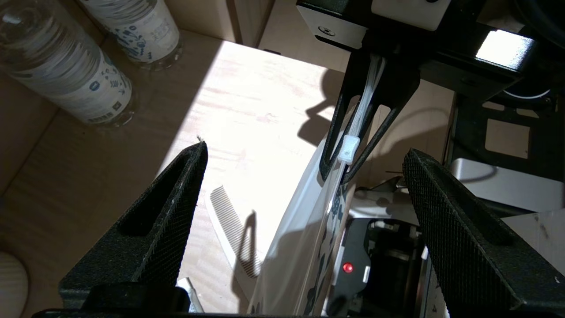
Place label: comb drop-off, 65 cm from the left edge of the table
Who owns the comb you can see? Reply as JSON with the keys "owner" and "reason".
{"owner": null, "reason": "The photo can't show who owns the comb."}

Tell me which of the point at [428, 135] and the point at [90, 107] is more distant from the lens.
point at [428, 135]

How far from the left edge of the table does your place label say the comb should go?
The label says the comb should go 65 cm from the left edge of the table.

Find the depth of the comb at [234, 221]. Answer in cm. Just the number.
29.2

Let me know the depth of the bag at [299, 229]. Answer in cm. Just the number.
15.3

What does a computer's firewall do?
Filters network traffic

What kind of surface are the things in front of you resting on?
They are resting on a light, wood-toned flat surface.

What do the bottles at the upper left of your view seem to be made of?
Clear plastic

